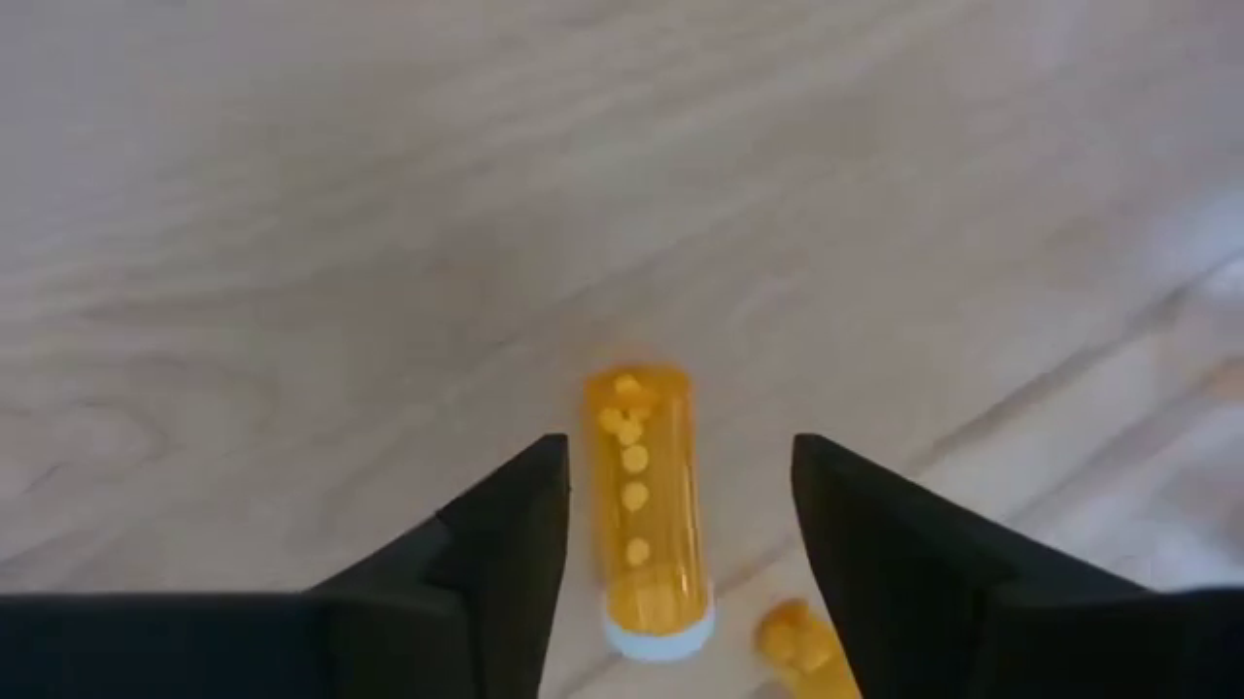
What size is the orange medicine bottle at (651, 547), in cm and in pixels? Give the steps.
Actual size ≈ 7.0 cm
Endpoints: (633, 363), (663, 661)
Size in the image = √((663 − 633)² + (661 − 363)²) = 300 px
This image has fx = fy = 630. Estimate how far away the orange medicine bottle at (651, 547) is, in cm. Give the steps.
Depth = focal length × actual size ÷ size in the image = 630 × 7.0 ÷ 300 = 14.7 cm
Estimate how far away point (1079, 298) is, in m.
0.202
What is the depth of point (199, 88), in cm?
9.7
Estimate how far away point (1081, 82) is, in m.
0.174
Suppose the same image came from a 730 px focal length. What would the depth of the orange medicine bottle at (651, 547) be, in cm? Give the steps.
Depth = focal length × actual size ÷ size in the image = 730 × 7.0 ÷ 300 = 17.0 cm
